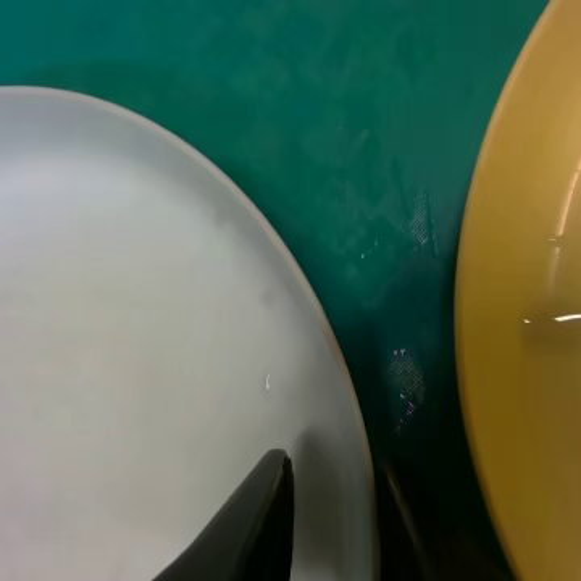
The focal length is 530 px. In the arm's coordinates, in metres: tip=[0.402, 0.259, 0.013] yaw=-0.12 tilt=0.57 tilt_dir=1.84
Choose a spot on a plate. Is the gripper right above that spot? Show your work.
Plate: at (79, 352)
Spot straight below the gripper: (337, 472)
Gap right in the image ≈ -0.062 m
Gap up in the image ≈ 0.022 m
Image right, in the arm's axes = (cos(yaw), sin(yaw)) = (cos(-0.12), sin(-0.12)) = (0.993, -0.120)
Image up, in the arm's axes = (-sin(yaw), cos(yaw)) = (0.120, 0.993)
Move = gap right * image right + gap up * image up = -0.062 * (0.993, -0.120) + 0.022 * (0.120, 0.993) = (-0.059, 0.029) m
Target = tip + move = (0.402, 0.259) + (-0.059, 0.029) = (0.343, 0.288) m
Length of the move = sqrt((-0.059)^2 + 0.029^2) = 0.066 m
Lined up (within 0.02 m)? 0.066 >= 0.02, so no
